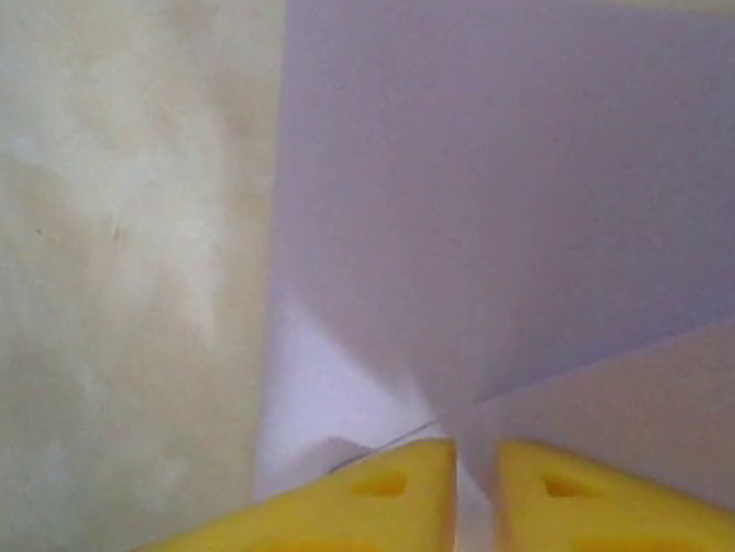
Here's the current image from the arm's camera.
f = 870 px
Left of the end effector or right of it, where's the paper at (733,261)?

Right.

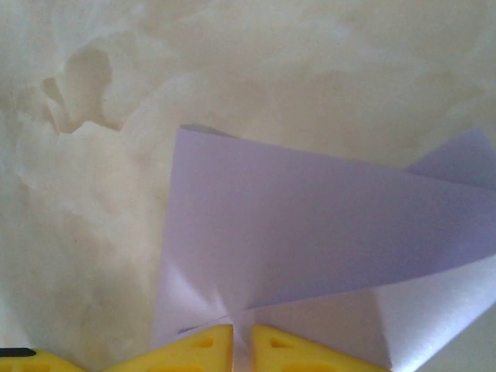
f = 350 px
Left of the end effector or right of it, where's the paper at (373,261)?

Right.

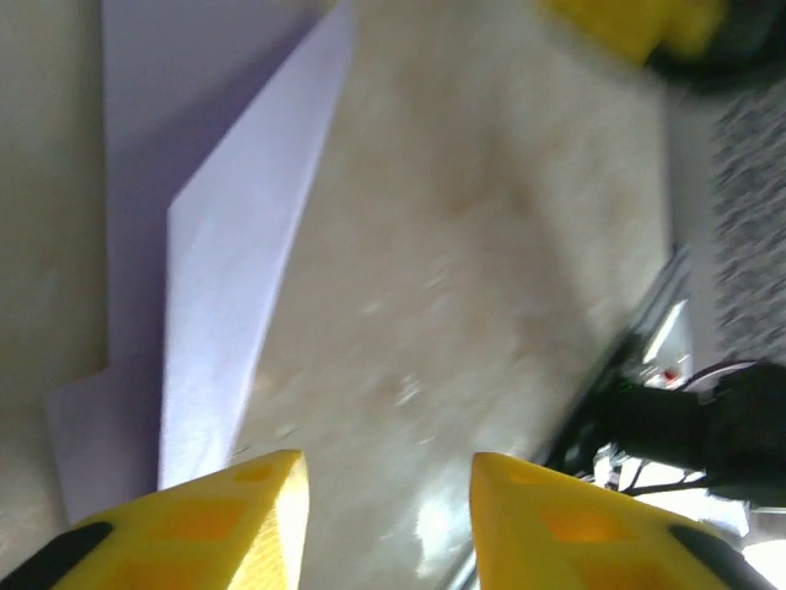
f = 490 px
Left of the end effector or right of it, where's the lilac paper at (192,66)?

Left.

